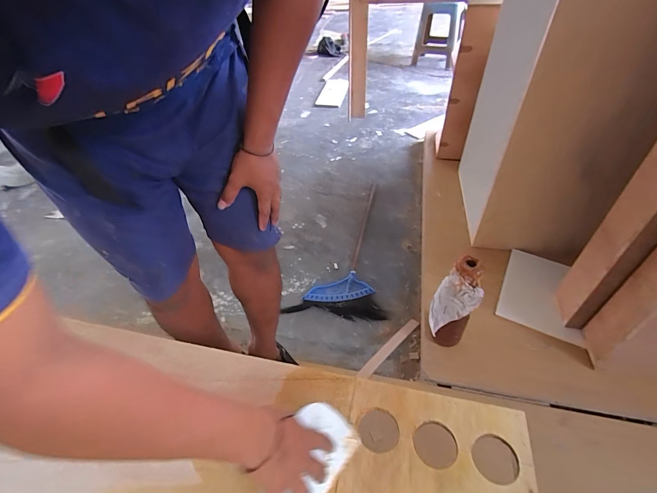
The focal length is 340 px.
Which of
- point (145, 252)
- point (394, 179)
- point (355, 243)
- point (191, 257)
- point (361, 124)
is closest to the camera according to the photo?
point (145, 252)

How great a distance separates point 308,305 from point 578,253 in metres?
0.85

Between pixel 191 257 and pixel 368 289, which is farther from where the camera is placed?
pixel 368 289

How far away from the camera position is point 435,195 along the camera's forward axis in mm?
1478

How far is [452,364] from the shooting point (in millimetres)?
946

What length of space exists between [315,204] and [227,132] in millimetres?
1064

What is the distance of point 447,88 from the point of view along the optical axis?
7.925 ft

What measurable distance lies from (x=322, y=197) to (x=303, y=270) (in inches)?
18.43

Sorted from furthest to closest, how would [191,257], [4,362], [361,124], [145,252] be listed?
[361,124]
[191,257]
[145,252]
[4,362]

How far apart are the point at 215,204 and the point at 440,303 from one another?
59.3 centimetres

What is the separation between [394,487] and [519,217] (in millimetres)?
1028

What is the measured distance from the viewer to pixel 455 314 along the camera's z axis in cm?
84.4

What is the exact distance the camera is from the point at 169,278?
21.75 inches

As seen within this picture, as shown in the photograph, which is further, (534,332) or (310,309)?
(310,309)

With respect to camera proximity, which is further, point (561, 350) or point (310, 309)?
point (310, 309)

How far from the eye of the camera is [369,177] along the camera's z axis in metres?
1.70

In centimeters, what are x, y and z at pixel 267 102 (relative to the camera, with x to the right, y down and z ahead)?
(-8.4, -19.9, 46.6)

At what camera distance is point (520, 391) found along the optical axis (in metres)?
0.85

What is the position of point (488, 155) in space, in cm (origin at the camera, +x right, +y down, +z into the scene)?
(60.4, -34.3, 127.3)

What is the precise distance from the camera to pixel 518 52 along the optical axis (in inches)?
61.64

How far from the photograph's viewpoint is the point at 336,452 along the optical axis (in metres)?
0.48

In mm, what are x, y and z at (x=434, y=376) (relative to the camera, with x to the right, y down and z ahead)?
(289, 358, 925)

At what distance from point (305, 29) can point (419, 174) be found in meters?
1.40
